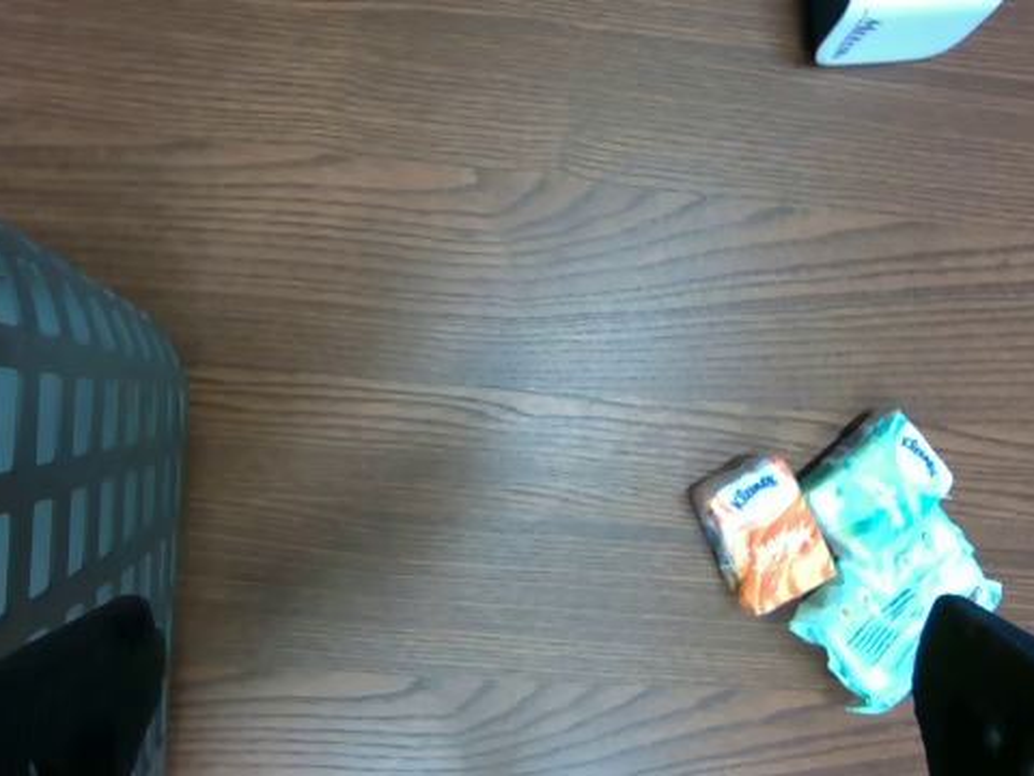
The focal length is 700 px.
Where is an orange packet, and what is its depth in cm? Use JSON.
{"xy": [765, 537], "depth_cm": 37.6}
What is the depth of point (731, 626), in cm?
40.5
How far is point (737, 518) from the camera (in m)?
0.376
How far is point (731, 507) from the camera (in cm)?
37.7
